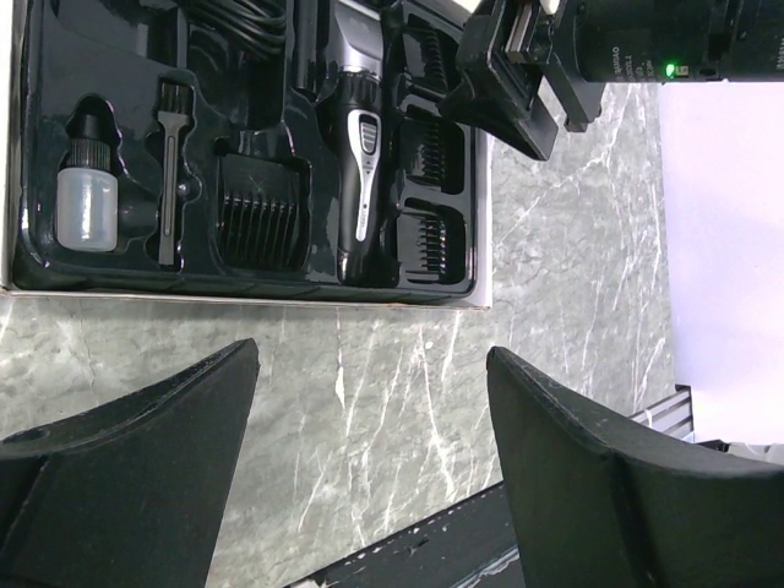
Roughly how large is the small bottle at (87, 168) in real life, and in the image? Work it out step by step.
Actual size ~ 5.4 cm
Opposite edges: (86, 250), (89, 115)
Apparent size = sqrt((89 - 86)**2 + (250 - 115)**2) = 135 px
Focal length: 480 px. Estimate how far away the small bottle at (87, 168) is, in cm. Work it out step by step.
Depth = focal length * actual size / apparent size = 480 * 5.4 / 135 = 19.2 cm
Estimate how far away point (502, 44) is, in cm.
19.6
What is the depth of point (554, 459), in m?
0.090
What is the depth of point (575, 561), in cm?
8.0
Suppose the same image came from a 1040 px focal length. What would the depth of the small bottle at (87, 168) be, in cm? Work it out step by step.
Depth = focal length * actual size / apparent size = 1040 * 5.4 / 135 = 41.6 cm
